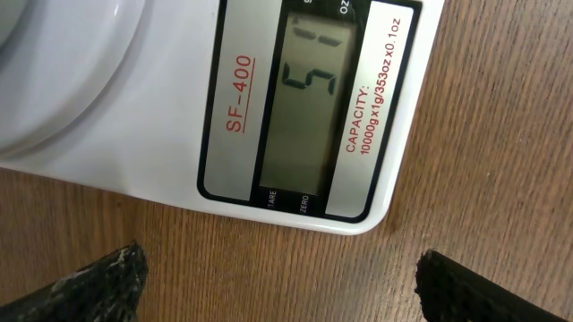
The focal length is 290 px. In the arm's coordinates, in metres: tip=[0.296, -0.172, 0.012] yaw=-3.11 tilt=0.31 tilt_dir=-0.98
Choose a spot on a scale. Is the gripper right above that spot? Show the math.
Scale: pixel (224, 107)
Where the gripper would land: (293, 236)
Gap right in the image ≈ -0.019 m
Gap up in the image ≈ 0.051 m
Image right, in the arm's axes = (cos(yaw), sin(yaw)) = (cos(-3.11), sin(-3.11)) = (-1.000, -0.032)
Image up, in the arm's axes = (-sin(yaw), cos(yaw)) = (0.032, -1.000)
Move = gap right · image right + gap up · image up = -0.019 · (-1.000, -0.032) + 0.051 · (0.032, -1.000) = (0.021, -0.050) m
Goal = tip + move = (0.296, -0.172) + (0.021, -0.050) = (0.317, -0.222) m
Distance to move = √(0.021² + (-0.050)²) = 0.054 m
Lined up (within 0.02 m)? 0.054 ≥ 0.02, so no
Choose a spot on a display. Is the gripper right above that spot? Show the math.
Display: pixel (319, 37)
Where the gripper would land: (293, 236)
Gap right in the image ≈ 0.008 m
Gap up in the image ≈ 0.071 m
Image right, in the arm's axes = (cos(yaw), sin(yaw)) = (cos(-3.11), sin(-3.11)) = (-1.000, -0.032)
Image up, in the arm's axes = (-sin(yaw), cos(yaw)) = (0.032, -1.000)
Move = gap right · image right + gap up · image up = 0.008 · (-1.000, -0.032) + 0.071 · (0.032, -1.000) = (-0.006, -0.071) m
Goal = tip + move = (0.296, -0.172) + (-0.006, -0.071) = (0.290, -0.243) m
Distance to move = √((-0.006)² + (-0.071)²) = 0.071 m
Lined up (within 0.02 m)? 0.071 ≥ 0.02, so no
